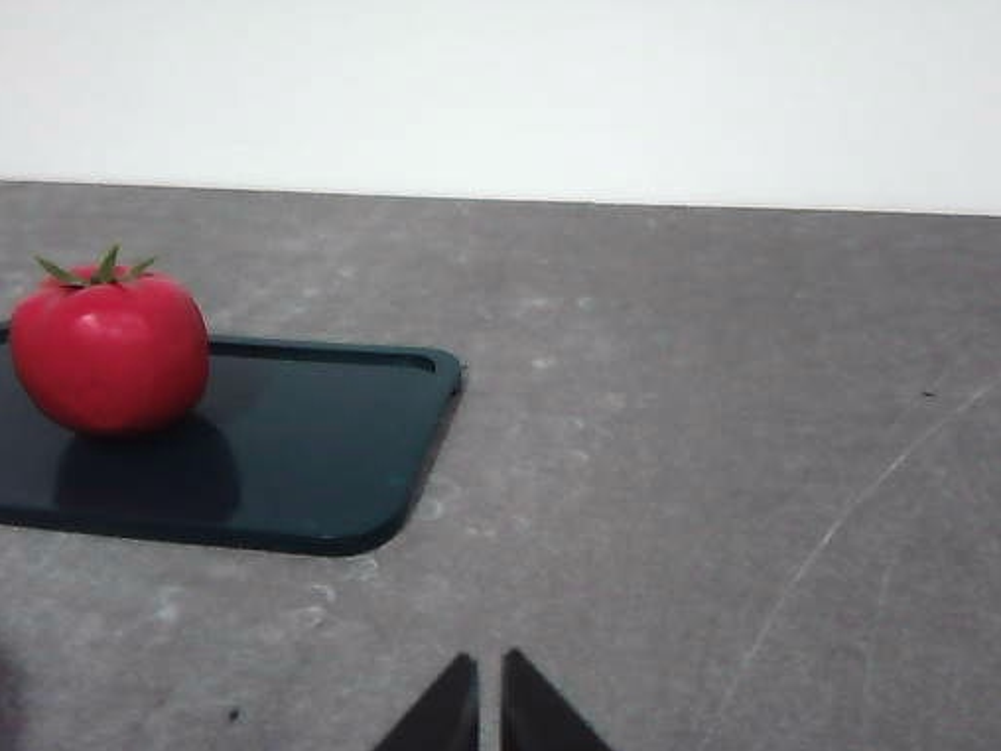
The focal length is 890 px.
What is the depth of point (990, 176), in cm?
64.3
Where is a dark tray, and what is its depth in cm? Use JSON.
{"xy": [304, 446], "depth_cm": 38.8}
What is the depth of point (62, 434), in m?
0.399
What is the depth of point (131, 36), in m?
0.680
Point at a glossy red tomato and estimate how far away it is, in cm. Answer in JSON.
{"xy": [111, 361], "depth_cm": 35.5}
